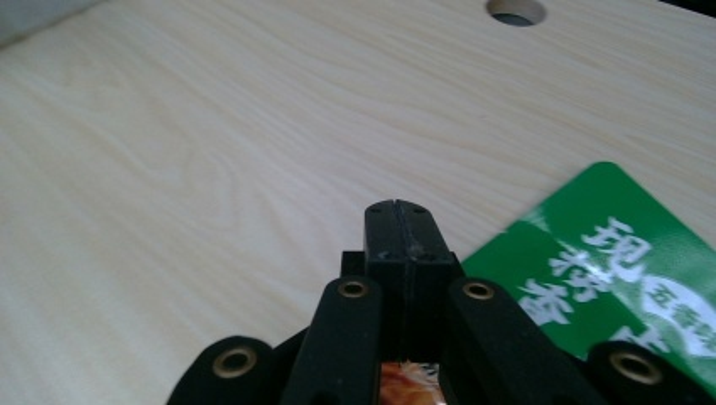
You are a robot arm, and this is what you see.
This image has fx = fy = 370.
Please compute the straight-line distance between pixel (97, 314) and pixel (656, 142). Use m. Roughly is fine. Somewhere around 0.32 meters.
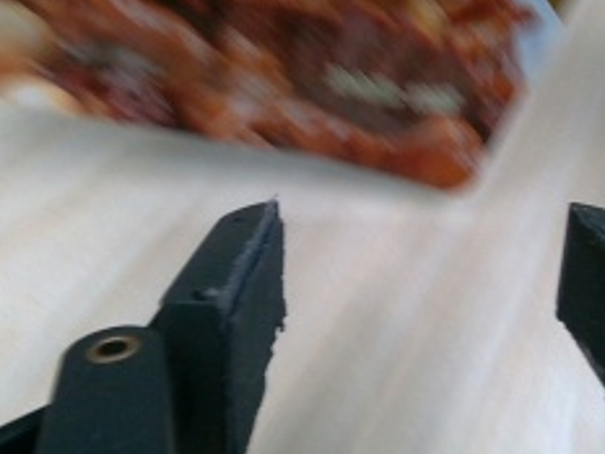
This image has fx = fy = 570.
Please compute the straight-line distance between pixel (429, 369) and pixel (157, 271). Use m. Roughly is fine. Somewhere around 0.09 meters.
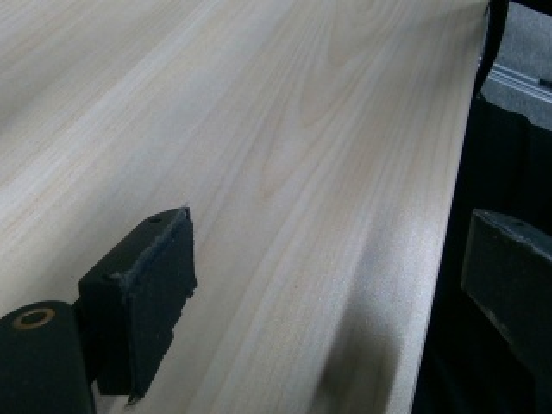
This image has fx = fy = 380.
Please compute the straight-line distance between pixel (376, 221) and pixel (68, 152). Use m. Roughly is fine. Somewhere around 0.12 meters.
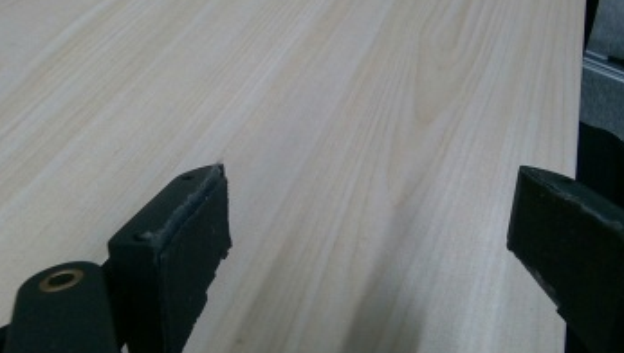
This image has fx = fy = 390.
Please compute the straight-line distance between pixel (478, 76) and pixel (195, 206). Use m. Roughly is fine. Somewhere around 0.16 meters.
